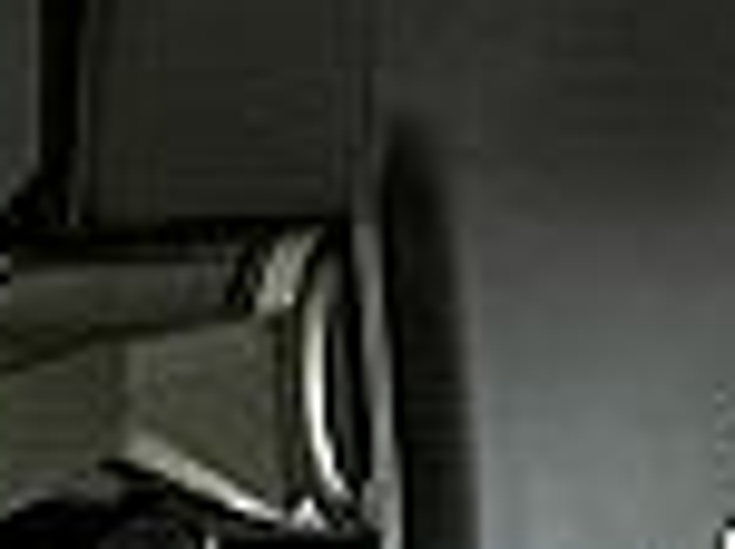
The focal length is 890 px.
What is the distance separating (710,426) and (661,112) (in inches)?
5.28

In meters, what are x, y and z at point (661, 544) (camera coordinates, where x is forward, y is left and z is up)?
(0.378, -0.122, -0.112)

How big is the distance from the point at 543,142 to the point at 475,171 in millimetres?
33

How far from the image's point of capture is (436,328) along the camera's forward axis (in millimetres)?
394

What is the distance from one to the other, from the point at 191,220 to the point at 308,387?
0.545ft

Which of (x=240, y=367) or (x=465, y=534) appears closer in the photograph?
(x=240, y=367)

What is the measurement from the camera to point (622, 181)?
38.3cm

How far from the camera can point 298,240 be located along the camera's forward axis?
1.201 ft

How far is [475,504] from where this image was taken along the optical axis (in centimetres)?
39.2

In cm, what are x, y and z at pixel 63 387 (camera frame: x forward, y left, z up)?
(25.0, 8.5, -3.1)

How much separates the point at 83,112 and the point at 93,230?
0.07 metres

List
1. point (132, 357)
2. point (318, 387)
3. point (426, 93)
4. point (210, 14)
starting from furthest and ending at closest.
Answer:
point (210, 14) > point (426, 93) > point (318, 387) > point (132, 357)

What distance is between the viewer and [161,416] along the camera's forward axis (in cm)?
28.7

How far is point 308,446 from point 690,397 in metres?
0.16

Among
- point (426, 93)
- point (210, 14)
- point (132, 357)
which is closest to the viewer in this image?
point (132, 357)

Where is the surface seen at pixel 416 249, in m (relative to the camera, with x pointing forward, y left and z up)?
(0.398, -0.022, 0.011)

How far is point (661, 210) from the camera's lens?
37.9 centimetres

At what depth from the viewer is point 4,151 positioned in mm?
484

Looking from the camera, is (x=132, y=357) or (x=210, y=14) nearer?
(x=132, y=357)

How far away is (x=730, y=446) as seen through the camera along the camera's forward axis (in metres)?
0.37

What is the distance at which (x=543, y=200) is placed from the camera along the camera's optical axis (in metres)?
0.39

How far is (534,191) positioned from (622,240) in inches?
1.69

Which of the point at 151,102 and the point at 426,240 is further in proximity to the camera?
the point at 151,102
